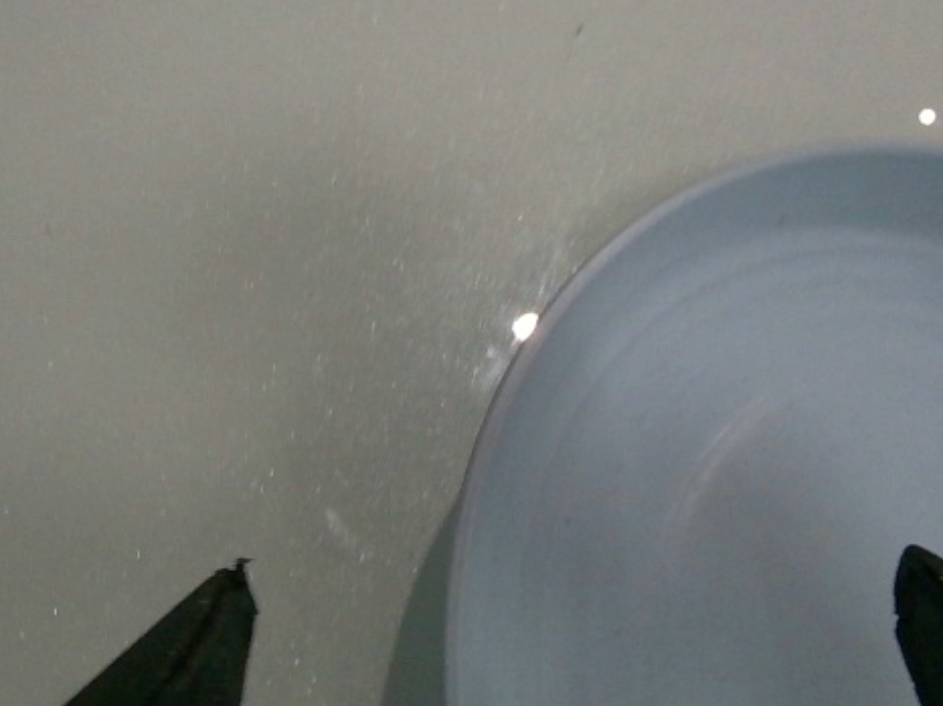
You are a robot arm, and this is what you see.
Input: How far ahead, along the approach direction, is the plate at (802, 496) from the gripper fingers? In cm, please.
Output: ~5.2cm
Input: In this wrist-cam shot, is the plate at (802, 496) on the left or the right side of the fingers?
Output: right
